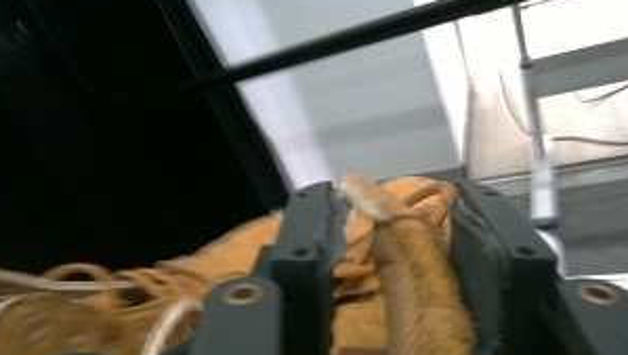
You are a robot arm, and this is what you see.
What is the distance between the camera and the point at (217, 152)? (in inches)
The point at (217, 152) sits about 55.1 inches away.
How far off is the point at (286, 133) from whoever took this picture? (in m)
The depth is 1.845 meters.
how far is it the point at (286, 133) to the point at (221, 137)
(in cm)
50.8 centimeters or so.
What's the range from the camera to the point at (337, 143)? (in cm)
Depth: 179.7 centimeters.
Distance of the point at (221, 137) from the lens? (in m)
Around 1.366 meters.
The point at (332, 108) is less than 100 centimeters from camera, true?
no
